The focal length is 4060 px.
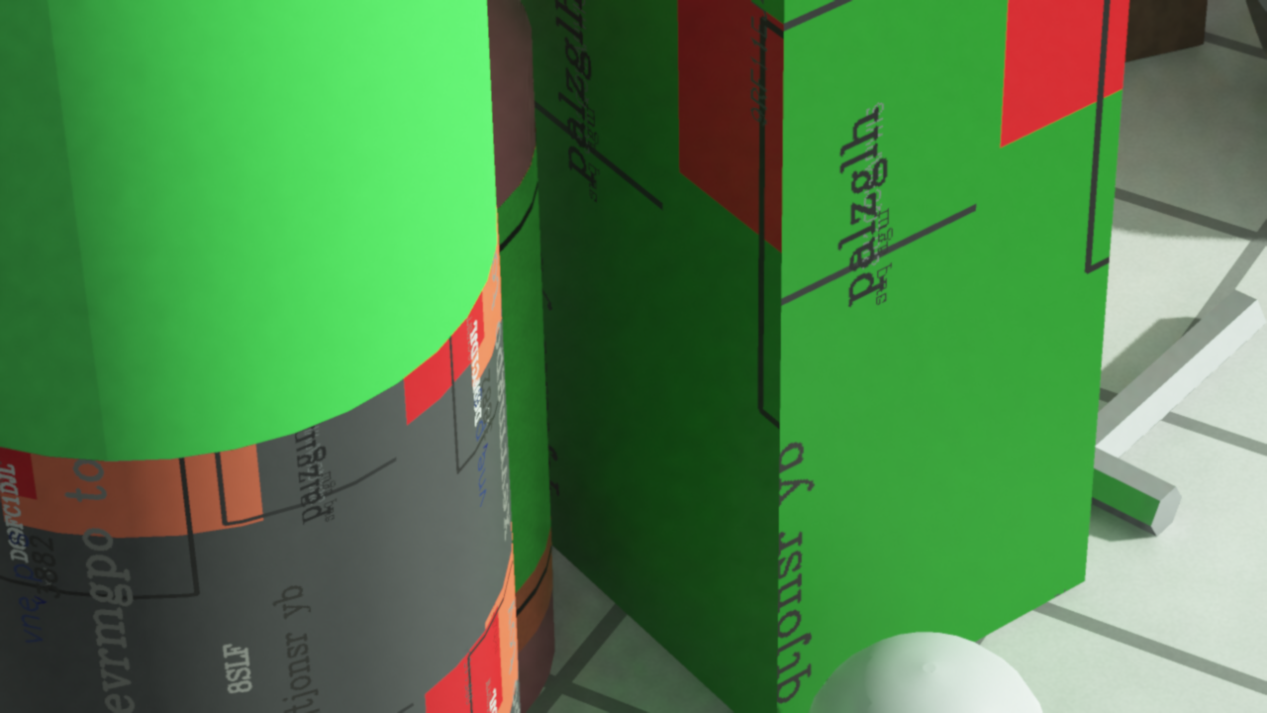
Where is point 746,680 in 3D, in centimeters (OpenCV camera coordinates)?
(1.9, 5.3, 66.8)

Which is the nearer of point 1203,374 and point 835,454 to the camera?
point 835,454

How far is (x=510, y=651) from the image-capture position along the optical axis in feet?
1.854

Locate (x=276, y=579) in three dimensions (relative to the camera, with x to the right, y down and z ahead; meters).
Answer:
(-0.045, 0.028, 0.510)

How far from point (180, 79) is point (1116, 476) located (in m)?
0.289

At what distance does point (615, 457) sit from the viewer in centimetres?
67.5

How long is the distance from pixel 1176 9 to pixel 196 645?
0.358 metres

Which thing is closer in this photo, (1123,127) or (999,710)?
(999,710)

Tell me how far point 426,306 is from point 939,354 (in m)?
0.156

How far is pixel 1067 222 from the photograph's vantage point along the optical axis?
0.642 m

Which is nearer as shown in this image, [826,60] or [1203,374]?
[826,60]

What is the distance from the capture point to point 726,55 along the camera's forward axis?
593mm

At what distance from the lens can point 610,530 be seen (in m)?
0.688

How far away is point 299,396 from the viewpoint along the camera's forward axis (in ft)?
1.620

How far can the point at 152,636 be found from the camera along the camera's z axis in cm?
51.2

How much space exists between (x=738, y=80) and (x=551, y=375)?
104mm

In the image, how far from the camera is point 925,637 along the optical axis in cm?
63.7
